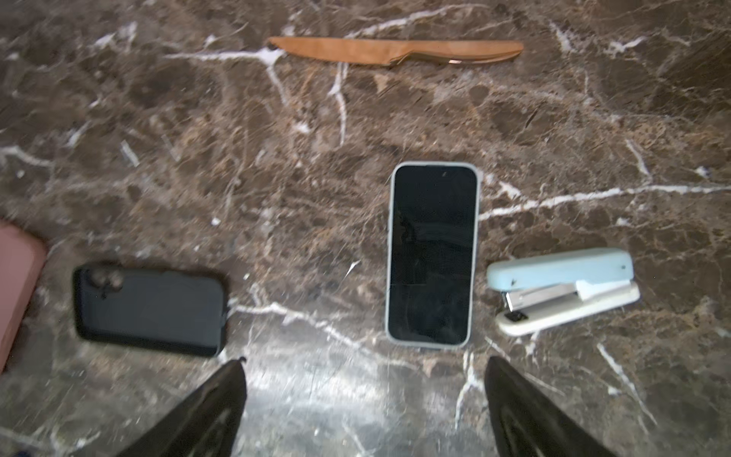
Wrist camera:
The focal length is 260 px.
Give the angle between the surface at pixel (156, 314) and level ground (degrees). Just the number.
1

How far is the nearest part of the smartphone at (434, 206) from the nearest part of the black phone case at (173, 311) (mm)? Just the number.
154

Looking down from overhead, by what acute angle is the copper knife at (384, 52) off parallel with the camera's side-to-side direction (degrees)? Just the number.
4

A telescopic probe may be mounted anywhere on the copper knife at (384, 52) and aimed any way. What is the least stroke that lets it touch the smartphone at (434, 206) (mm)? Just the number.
80

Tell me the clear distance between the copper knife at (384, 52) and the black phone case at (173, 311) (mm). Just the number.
206

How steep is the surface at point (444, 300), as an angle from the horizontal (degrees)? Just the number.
2

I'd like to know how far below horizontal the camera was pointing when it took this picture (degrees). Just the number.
85

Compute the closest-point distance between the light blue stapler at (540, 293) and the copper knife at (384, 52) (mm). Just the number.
154

